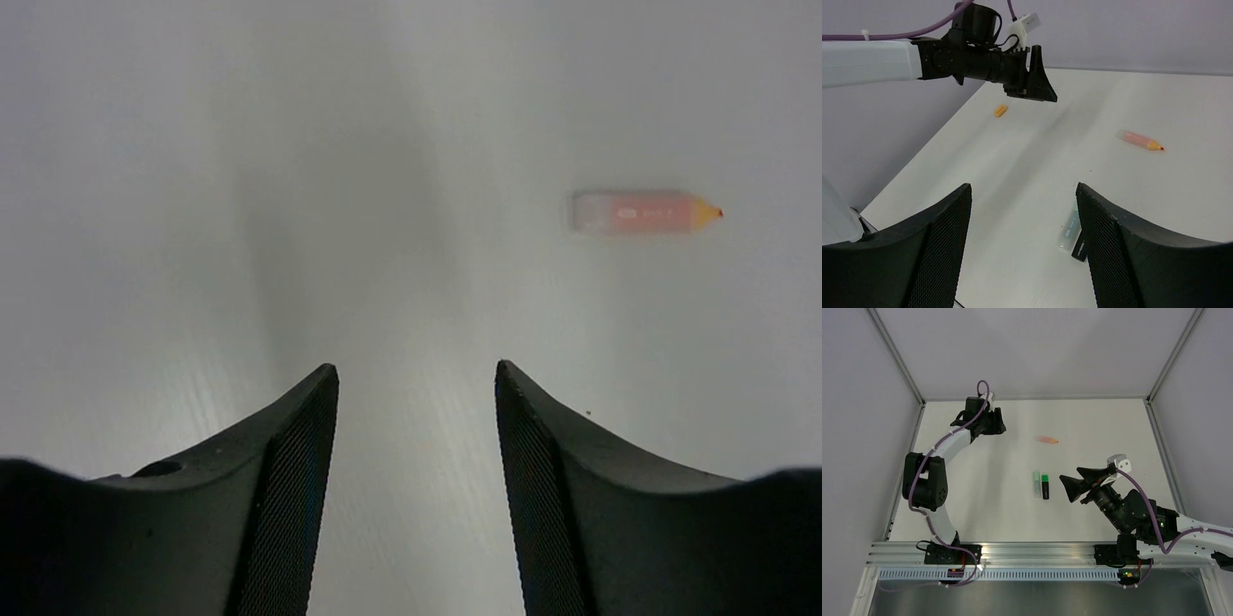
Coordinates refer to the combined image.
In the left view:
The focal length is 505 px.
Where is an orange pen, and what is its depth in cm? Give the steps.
Pixel: (643, 212)
Edges: (646, 190), (646, 234)
Size in the image = 234 − 190 = 44 px
Real size ≈ 2.6 cm
Distance from the camera = focal length × real size / size in the image = 505 × 2.6 / 44 = 29.8 cm
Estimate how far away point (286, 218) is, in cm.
24.6
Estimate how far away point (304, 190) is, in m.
0.25
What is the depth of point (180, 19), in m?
0.23
